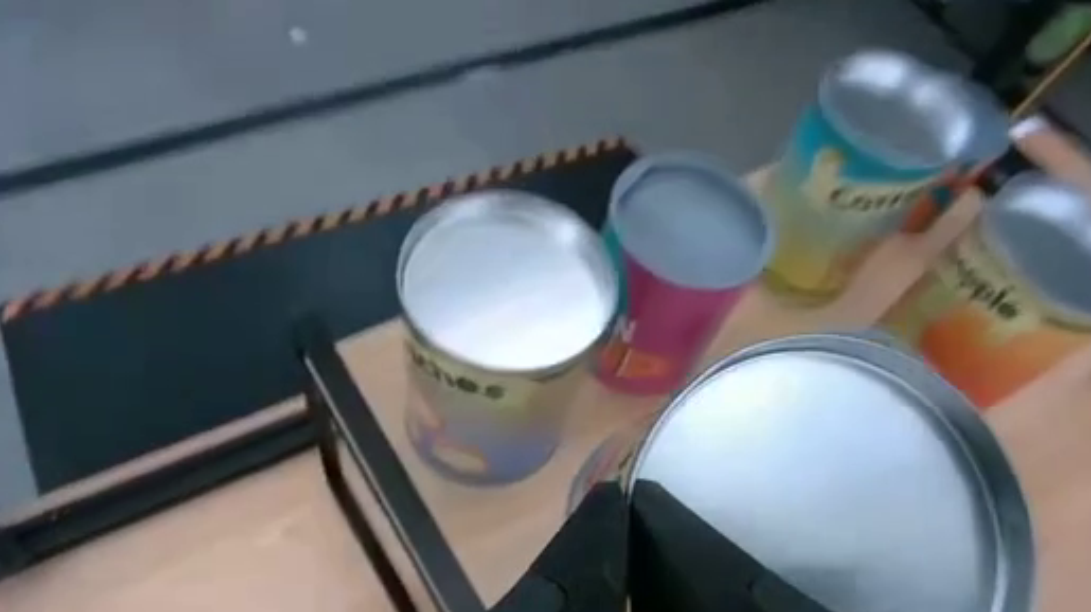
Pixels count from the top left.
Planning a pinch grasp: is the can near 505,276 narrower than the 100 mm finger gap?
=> Yes.
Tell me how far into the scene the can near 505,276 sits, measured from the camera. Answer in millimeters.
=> 211 mm.
